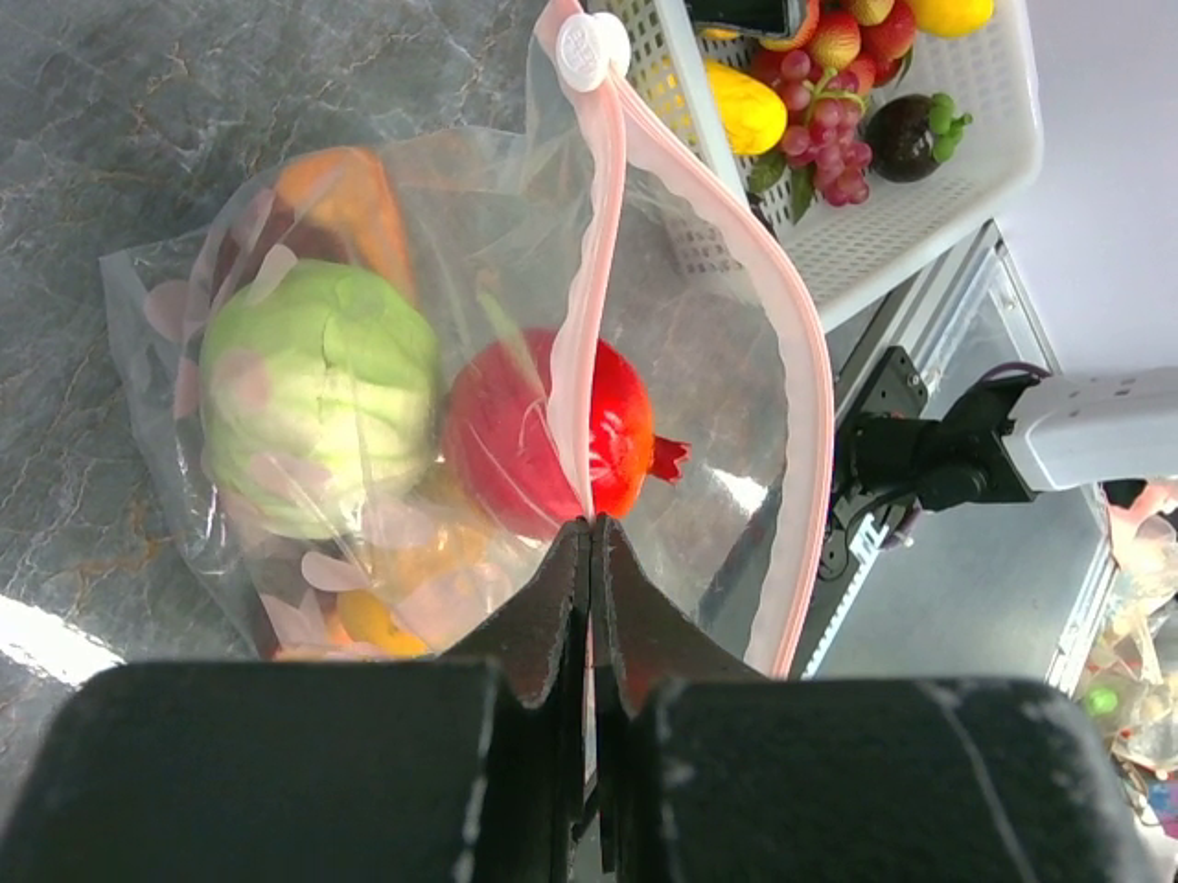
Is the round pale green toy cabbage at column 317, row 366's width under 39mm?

nope

